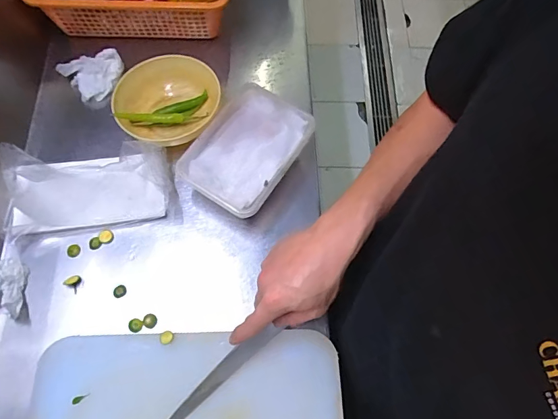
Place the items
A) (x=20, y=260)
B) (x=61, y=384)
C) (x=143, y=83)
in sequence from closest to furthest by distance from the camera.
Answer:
(x=61, y=384) → (x=20, y=260) → (x=143, y=83)

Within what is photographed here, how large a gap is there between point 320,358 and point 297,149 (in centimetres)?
26.4

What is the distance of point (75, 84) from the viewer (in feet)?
1.993

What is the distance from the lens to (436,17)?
5.882 feet

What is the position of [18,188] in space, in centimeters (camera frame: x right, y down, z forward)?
(-30.5, -2.5, 46.6)

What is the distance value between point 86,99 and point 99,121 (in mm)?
38

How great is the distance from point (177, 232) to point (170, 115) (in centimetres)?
17.3

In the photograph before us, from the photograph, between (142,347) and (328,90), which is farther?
(328,90)

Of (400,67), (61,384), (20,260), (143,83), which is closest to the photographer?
(61,384)

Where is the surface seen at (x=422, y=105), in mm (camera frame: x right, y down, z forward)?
(156, -113, 433)

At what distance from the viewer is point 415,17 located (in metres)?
1.726

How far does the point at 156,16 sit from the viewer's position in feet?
1.960

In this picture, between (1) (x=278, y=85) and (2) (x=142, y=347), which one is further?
(1) (x=278, y=85)

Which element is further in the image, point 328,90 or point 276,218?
point 328,90

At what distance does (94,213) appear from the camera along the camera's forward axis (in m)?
0.514

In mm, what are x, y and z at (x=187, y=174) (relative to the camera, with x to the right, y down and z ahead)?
(-117, -45, 508)

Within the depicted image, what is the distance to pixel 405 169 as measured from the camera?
411mm

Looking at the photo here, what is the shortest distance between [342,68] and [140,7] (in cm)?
129.1

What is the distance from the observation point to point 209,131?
53.1cm

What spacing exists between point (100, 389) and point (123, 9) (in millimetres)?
504

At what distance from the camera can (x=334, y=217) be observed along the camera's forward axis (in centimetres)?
40.2

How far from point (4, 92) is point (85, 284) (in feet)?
1.189

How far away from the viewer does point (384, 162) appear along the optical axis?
423 millimetres
